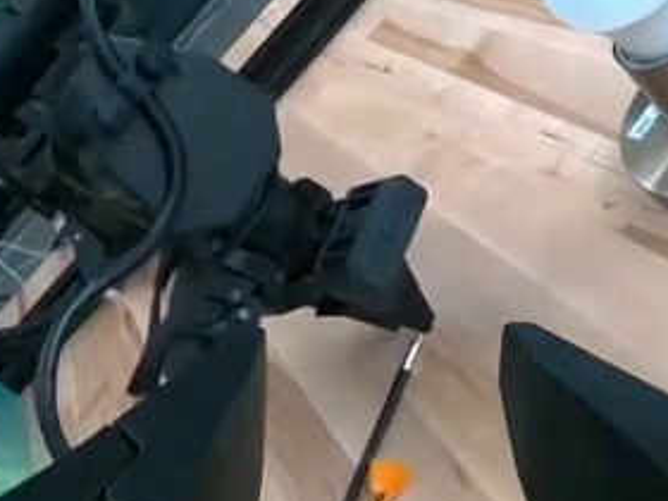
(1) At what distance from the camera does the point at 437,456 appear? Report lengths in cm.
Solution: 38.2
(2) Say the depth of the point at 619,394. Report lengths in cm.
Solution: 8.2
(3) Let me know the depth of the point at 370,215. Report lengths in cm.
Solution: 32.4
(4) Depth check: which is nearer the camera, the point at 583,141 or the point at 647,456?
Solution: point at 647,456
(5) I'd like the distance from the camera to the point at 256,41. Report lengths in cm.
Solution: 81.5
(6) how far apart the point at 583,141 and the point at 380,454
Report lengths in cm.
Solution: 20.4
